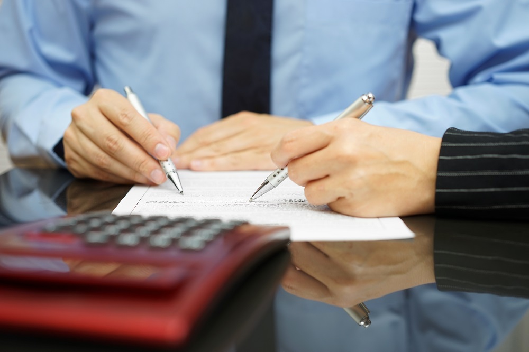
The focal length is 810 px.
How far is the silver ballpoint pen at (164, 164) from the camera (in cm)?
70.5
